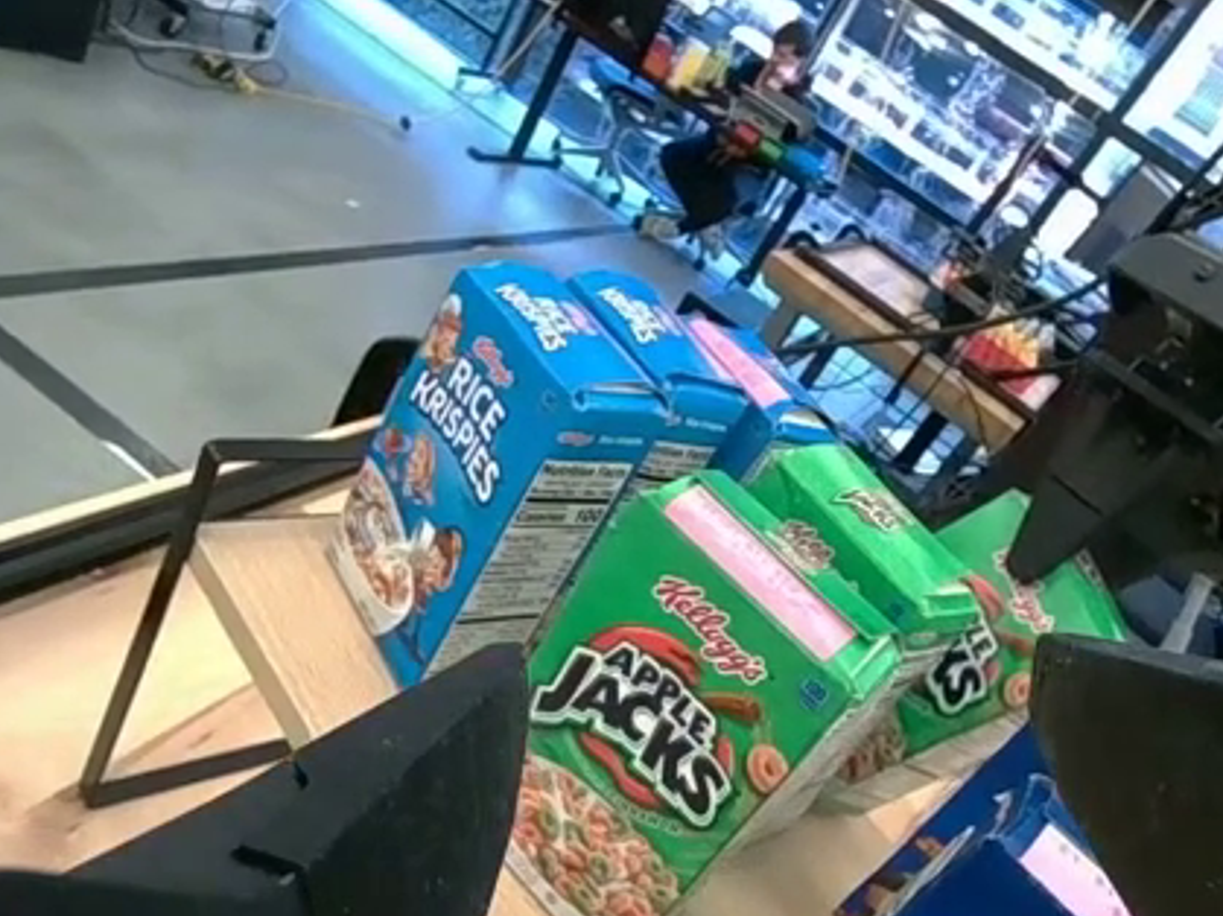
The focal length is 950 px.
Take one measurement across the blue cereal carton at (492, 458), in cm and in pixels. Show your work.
Physical size ≈ 12.7 cm
Edge pixels: (377, 636), (587, 313)
Size in pixels = √((587 - 377)² + (636 - 313)²) = 385 px
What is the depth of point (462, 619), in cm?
29.5
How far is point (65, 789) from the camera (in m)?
0.377
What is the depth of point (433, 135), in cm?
427.6
